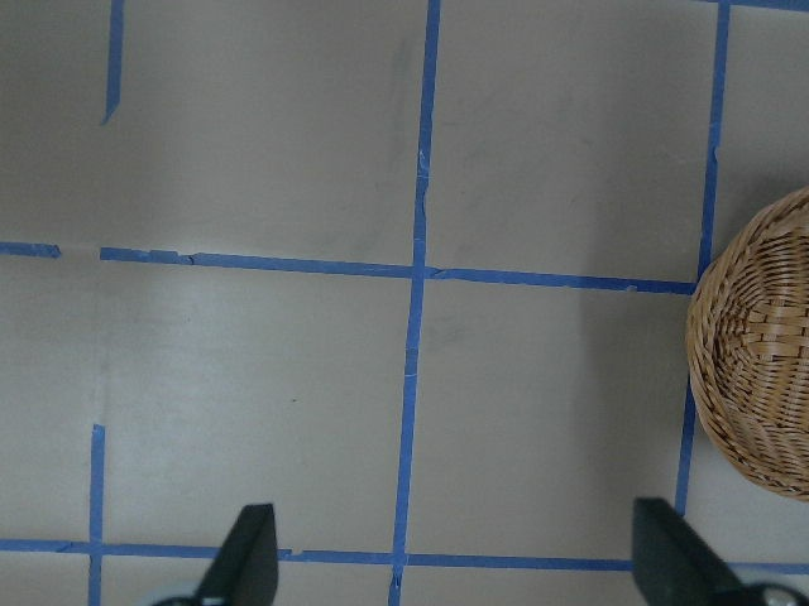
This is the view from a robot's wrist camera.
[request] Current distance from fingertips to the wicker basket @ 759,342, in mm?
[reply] Roughly 422 millimetres.
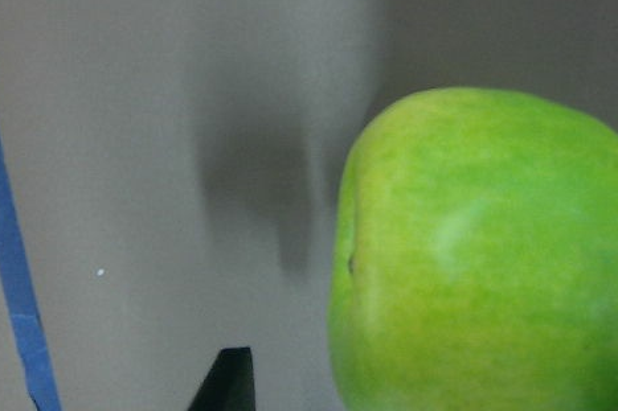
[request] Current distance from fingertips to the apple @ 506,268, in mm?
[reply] Roughly 41 millimetres.
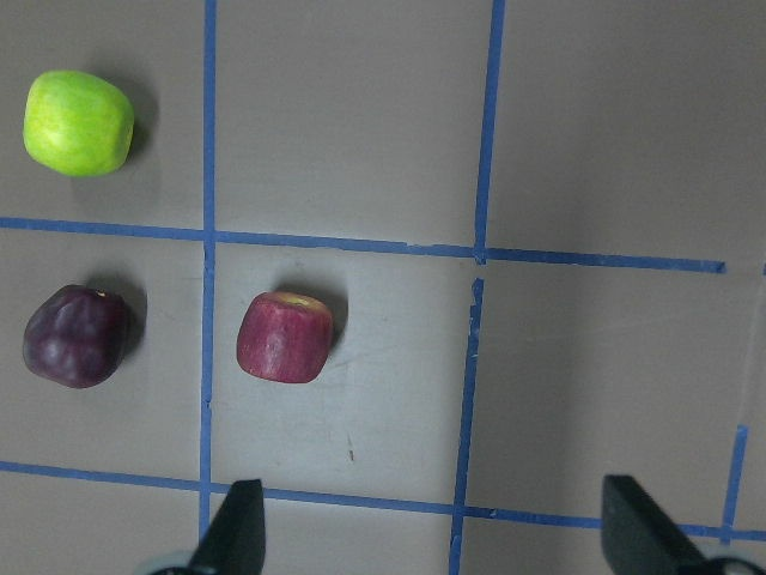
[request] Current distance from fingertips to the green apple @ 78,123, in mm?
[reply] Roughly 401 millimetres.
